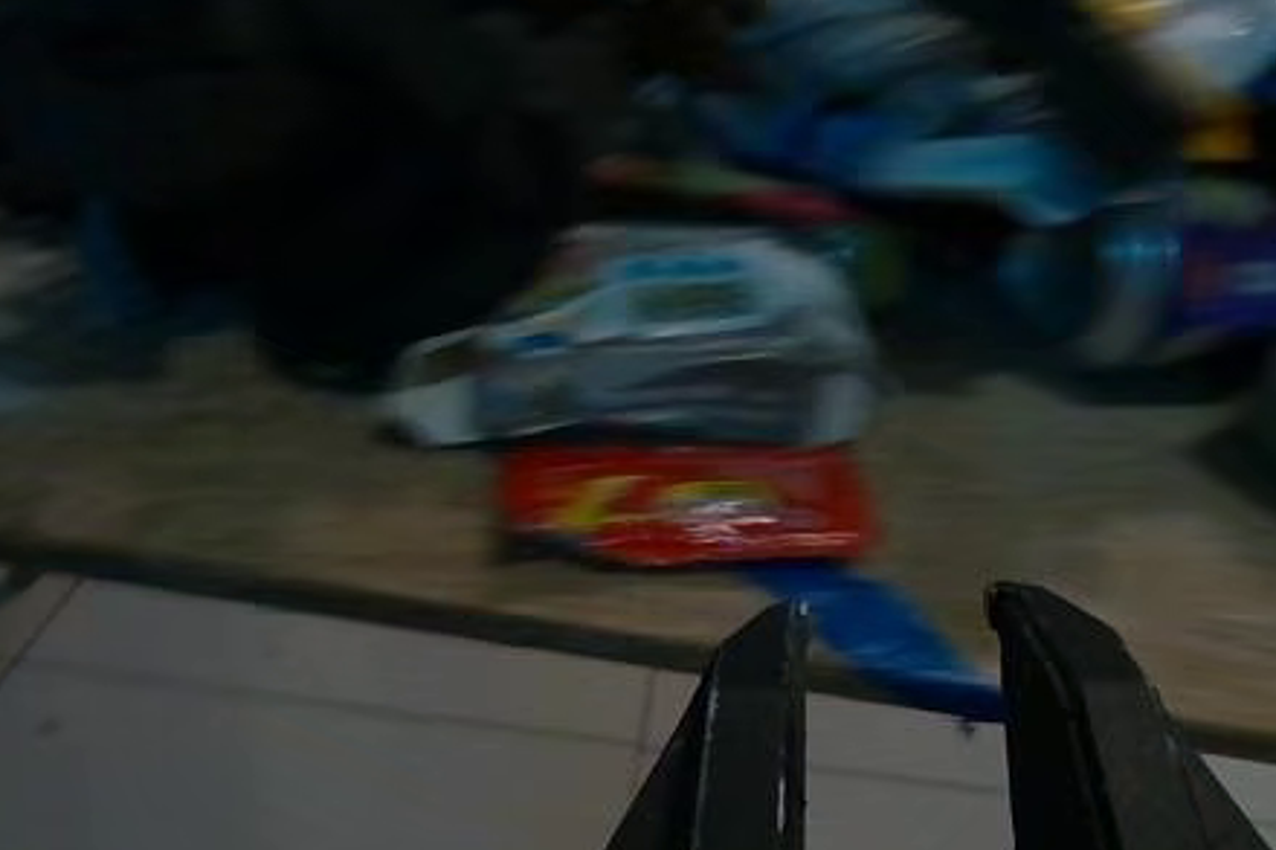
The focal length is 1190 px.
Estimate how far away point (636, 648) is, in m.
0.211
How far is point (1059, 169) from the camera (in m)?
0.254
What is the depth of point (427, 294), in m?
0.255
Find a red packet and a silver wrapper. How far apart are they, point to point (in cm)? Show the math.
Red packet: pixel (691, 506), depth: about 23.5 cm
Silver wrapper: pixel (648, 329), depth: about 25.2 cm
Offset in the image plane: about 3.9 cm
Depth offset = 25.2 - 23.5 = 1.7 cm
Total distance = sqrt(offset in the image plane^2 + depth offset^2) = sqrt(3.9^2 + 1.7^2) = 4.3 cm
